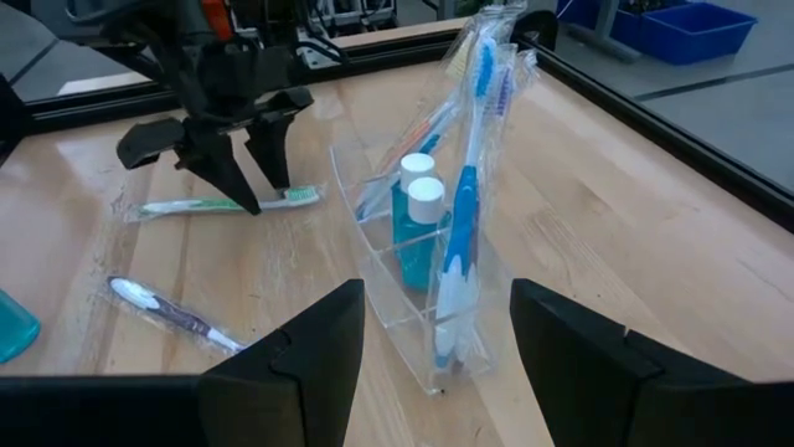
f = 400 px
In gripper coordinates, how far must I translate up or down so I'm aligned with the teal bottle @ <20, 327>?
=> Down by 11.5 cm
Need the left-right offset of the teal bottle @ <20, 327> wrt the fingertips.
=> Left by 28.5 cm
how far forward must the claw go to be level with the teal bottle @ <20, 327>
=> 14.6 cm
